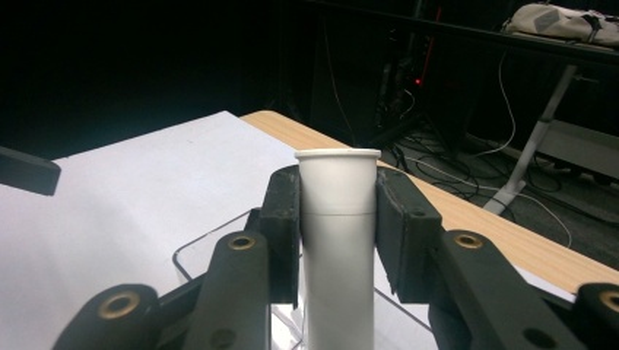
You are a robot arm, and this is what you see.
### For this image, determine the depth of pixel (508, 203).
1383mm

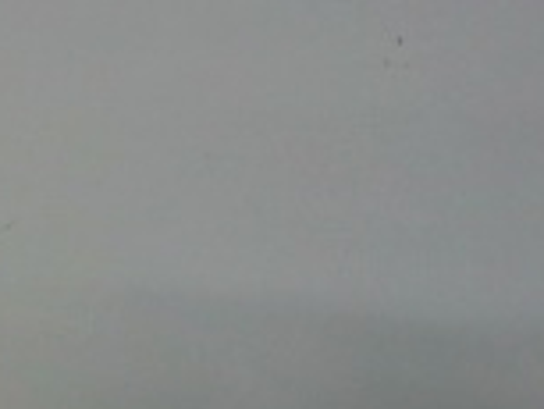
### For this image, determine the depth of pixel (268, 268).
196mm

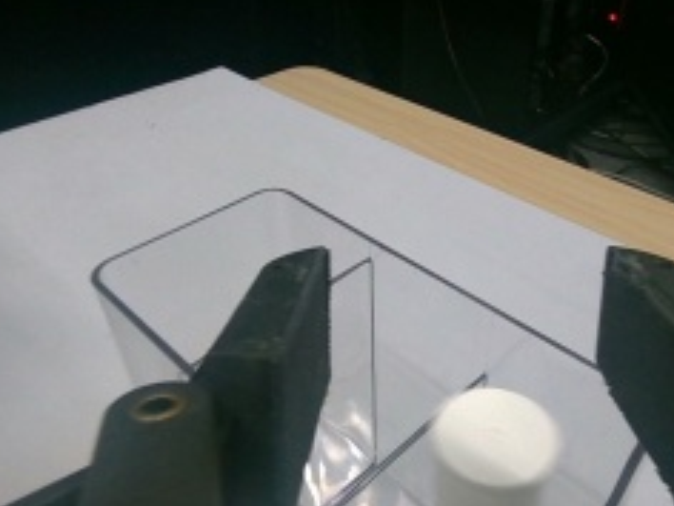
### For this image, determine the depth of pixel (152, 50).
1017mm

